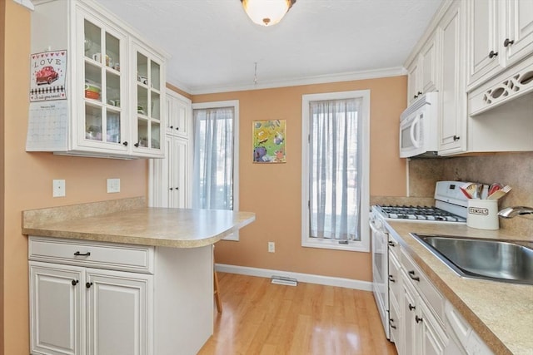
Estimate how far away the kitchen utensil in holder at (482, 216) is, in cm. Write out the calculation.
Opposite edges: (466, 217), (499, 217)
True size ≈ 20.4 cm
Size in the image = 499 - 466 = 33 px
Focal length ≈ 250 px
Depth = focal length · true size / size in the image = 250 · 20.4 / 33 = 154.5 cm
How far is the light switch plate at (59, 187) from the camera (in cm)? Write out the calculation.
Opposite edges: (59, 179), (59, 197)
True size ≈ 12.6 cm
Size in the image = 197 - 179 = 18 px
Depth = focal length · true size / size in the image = 250 · 12.6 / 18 = 175.0 cm
